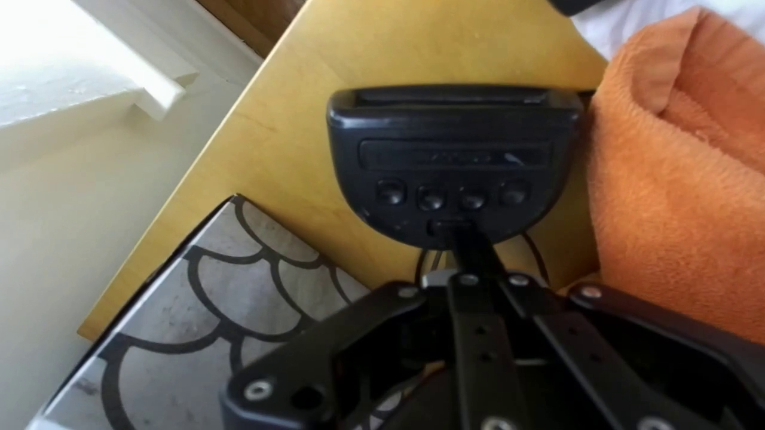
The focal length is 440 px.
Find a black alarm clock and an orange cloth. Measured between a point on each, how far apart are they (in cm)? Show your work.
Black alarm clock: at (453, 129), depth ~ 15.3 cm
Orange cloth: at (675, 196), depth ~ 15.3 cm
Gap in the image plane ~ 8.1 cm
Depth gap = 15.3 - 15.3 = 0.0 cm
Distance = sqrt(gap in the image plane**2 + depth gap**2) = sqrt(8.1**2 + 0.0**2) = 8.1 cm
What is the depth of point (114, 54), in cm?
44.2
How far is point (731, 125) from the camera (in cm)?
17.8
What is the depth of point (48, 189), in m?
0.352
